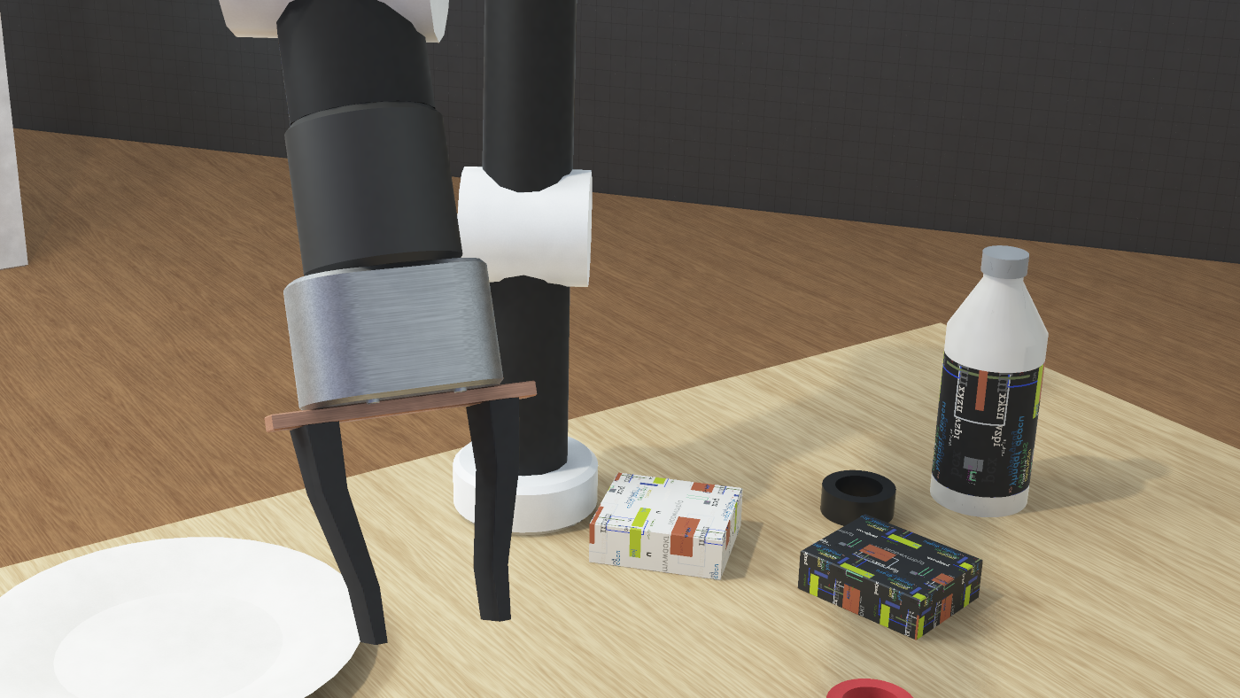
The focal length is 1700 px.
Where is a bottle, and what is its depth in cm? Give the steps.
Location: (990, 392)
Endpoints: (977, 515), (1006, 246)
Span in the image = √((1006 − 977)² + (515 − 246)²) = 271 px
Real span ≈ 18.3 cm
Depth = focal length × real span / span in the image = 1700 × 18.3 / 271 = 114.8 cm
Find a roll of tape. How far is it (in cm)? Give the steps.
Location: (856, 496)
Endpoints: (821, 498), (895, 498)
Span in the image = 895 − 821 = 74 px
Real span ≈ 4.8 cm
Depth = focal length × real span / span in the image = 1700 × 4.8 / 74 = 110.3 cm
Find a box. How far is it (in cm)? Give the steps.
Location: (890, 576)
Endpoints: (810, 545), (965, 606)
Span in the image = √((965 − 810)² + (606 − 545)²) = 167 px
Real span ≈ 9.9 cm
Depth = focal length × real span / span in the image = 1700 × 9.9 / 167 = 100.8 cm
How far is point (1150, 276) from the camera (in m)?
3.61
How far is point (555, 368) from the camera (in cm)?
109.1
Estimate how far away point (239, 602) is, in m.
1.01
